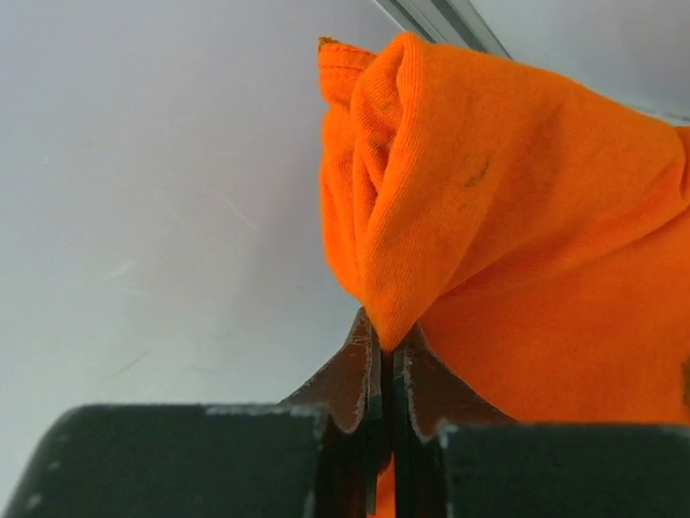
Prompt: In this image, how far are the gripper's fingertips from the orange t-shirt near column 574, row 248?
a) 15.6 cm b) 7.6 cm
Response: b

